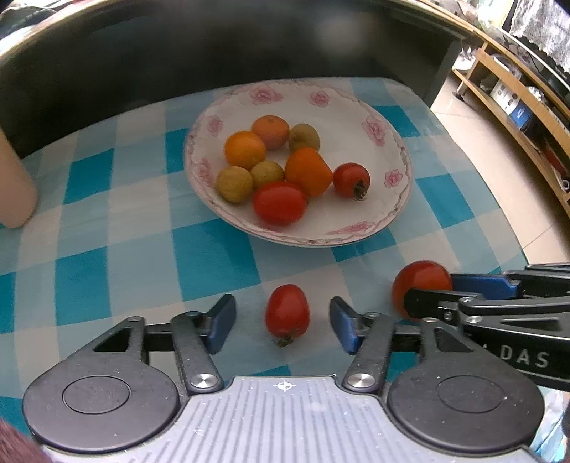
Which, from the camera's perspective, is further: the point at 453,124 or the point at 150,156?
the point at 453,124

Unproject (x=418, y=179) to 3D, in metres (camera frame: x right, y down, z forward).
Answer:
(0.135, -0.062, 0.238)

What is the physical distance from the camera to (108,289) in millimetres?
162

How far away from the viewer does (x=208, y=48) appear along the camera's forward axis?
0.684ft

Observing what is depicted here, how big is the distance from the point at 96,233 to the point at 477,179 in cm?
39.9

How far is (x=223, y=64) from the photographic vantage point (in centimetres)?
23.3

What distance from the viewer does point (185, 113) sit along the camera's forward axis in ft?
0.804

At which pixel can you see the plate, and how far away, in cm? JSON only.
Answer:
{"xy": [356, 107], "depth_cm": 23.3}

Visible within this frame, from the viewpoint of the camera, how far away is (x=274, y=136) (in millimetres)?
208

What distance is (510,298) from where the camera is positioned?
11.7 cm

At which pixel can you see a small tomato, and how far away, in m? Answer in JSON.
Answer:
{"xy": [287, 313], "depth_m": 0.150}

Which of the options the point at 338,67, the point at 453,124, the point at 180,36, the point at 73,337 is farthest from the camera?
the point at 453,124

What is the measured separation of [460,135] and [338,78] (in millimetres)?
842

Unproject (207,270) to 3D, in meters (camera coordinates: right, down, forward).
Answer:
(-0.053, 0.020, 0.179)

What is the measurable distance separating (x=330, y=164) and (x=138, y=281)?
181 millimetres

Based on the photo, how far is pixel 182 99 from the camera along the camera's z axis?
249 millimetres

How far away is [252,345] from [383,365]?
0.362ft

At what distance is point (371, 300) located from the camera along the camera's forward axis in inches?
7.14

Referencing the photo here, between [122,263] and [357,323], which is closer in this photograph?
[357,323]
